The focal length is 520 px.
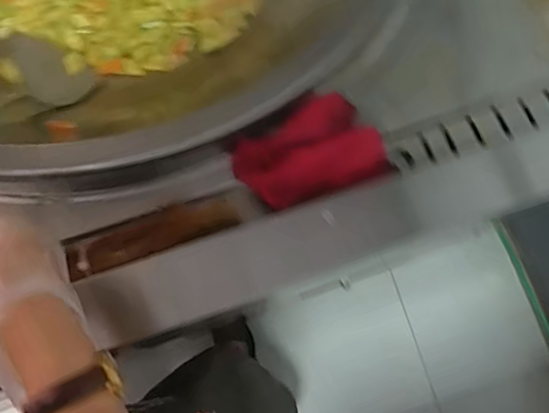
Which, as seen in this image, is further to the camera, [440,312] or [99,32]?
[440,312]

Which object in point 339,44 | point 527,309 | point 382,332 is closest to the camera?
point 339,44

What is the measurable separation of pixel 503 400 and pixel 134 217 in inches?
33.81

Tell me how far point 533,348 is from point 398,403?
300 millimetres

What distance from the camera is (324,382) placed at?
4.019 feet

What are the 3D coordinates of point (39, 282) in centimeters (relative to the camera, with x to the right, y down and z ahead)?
(-13.9, 4.5, 30.8)

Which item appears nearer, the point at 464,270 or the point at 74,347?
the point at 74,347

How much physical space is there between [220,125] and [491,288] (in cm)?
82.4

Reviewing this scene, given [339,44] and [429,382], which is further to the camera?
[429,382]

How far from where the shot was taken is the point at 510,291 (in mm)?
1093

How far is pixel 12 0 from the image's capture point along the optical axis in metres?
0.802

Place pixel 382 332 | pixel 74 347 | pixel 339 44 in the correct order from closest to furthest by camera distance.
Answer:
pixel 74 347 → pixel 339 44 → pixel 382 332

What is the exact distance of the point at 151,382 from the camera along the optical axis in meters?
0.848

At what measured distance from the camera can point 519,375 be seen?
1.043 m

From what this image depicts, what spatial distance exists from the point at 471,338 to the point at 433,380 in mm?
121

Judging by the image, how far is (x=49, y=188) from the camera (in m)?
0.556

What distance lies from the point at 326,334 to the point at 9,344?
1056 mm

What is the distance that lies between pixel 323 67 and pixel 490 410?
83.5 cm

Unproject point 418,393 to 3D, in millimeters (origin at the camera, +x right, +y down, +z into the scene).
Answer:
(311, 403, 1125)

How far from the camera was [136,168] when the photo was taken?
1.858 ft

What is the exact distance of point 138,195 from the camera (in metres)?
0.568

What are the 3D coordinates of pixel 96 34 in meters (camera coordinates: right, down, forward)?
(-0.273, -0.264, 0.799)

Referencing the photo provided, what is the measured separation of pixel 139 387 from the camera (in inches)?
32.09
